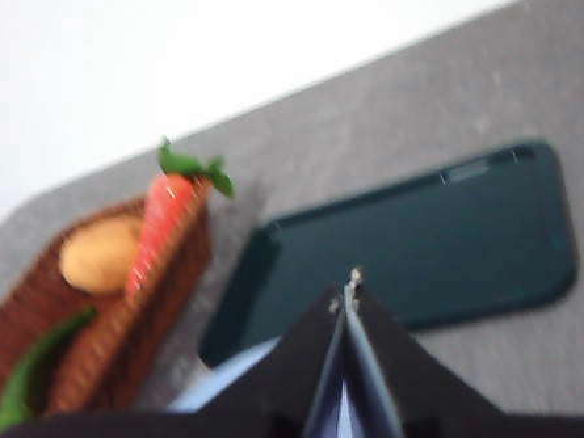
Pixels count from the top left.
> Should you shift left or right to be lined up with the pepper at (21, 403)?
Left.
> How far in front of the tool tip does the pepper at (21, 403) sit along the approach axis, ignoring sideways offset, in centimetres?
24.0 centimetres.
